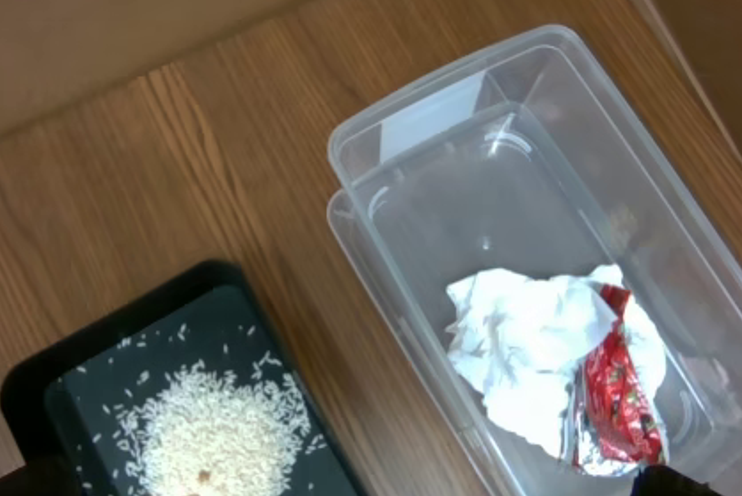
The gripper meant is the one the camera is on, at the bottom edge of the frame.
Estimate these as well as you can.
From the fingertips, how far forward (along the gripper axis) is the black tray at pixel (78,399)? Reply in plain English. 270 millimetres from the fingertips.
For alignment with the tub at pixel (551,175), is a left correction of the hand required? Nope
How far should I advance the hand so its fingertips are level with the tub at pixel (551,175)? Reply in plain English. That'd be 389 millimetres.
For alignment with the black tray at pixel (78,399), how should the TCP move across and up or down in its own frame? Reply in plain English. Go 205 millimetres left and 188 millimetres down.
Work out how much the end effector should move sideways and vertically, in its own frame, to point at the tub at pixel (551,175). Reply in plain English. To line the gripper up with the tub at pixel (551,175) in its own frame, it should move 156 millimetres right and 54 millimetres down.
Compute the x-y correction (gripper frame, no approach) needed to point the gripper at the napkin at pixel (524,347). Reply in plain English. The gripper should go 116 millimetres right and 144 millimetres down.
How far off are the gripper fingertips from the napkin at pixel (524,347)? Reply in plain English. Looks like 329 millimetres.
